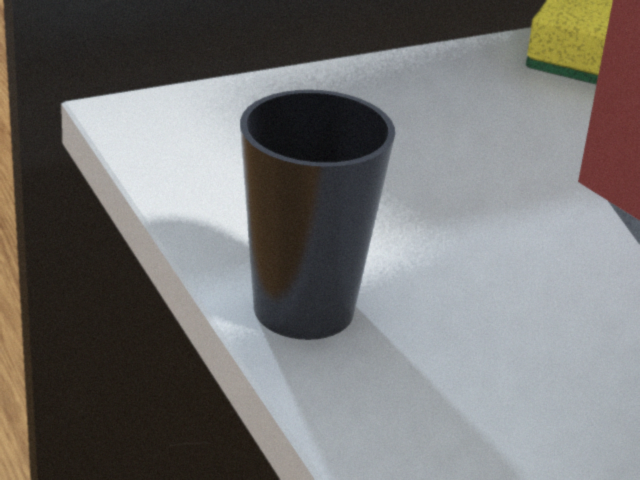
Prompt: What is the depth separation between the cup near [311, 205] and the spot at pixel [234, 227], the farther of the two? Use a full sentence.
Response: Measured from the camera, the spot at pixel [234, 227] sits behind the cup near [311, 205] by 0.120 m.

Prompt: Can you tell me whether the spot at pixel [141, 418] or the spot at pixel [381, 136] is closer to the camera? Use a full sentence.
Response: Of the spot at pixel [141, 418] and the spot at pixel [381, 136], the one in front from the camera's view is the spot at pixel [381, 136].

Prompt: does the spot at pixel [350, 184] sit further than 1.4 m away from the lens
(Y/N)
Response: N

